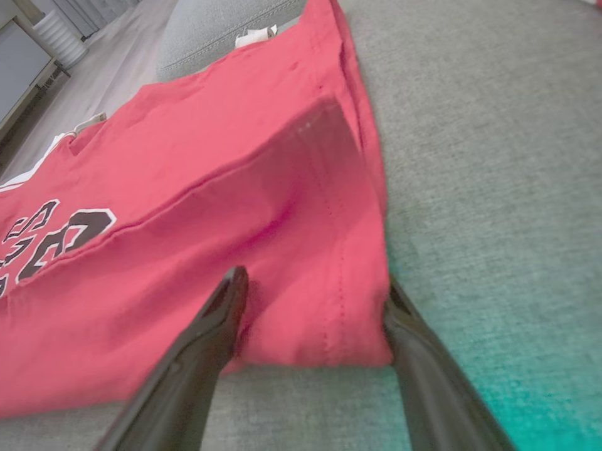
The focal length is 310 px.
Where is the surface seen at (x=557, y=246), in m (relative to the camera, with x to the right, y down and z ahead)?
(0.070, 0.006, 0.082)

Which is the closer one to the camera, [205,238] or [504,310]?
[504,310]

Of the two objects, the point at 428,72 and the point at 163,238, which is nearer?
the point at 163,238

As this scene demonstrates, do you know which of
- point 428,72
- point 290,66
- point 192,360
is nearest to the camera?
point 192,360

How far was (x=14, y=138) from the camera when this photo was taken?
2.273 meters

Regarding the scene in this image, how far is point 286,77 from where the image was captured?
0.593ft

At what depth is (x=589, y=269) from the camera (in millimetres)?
77

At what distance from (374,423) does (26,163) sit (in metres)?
2.378

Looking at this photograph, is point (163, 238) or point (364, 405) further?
point (163, 238)

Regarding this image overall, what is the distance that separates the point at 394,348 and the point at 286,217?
55mm

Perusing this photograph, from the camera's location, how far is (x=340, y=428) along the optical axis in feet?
0.261

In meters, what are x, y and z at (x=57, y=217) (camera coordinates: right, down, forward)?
(-0.165, -0.006, 0.208)

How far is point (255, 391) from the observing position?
9.3 cm

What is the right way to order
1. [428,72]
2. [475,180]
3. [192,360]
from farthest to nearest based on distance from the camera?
[428,72] > [475,180] > [192,360]

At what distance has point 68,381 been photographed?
0.114 metres

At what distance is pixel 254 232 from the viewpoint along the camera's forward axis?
0.110 metres

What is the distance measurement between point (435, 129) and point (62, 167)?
0.948 feet

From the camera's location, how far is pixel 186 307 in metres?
0.114

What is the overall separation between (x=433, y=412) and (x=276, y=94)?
0.534ft

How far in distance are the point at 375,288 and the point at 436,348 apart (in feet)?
0.070

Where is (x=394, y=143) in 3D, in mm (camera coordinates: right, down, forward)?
(37, -32, 124)

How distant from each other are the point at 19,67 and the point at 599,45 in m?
3.094

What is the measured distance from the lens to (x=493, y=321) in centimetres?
7.9
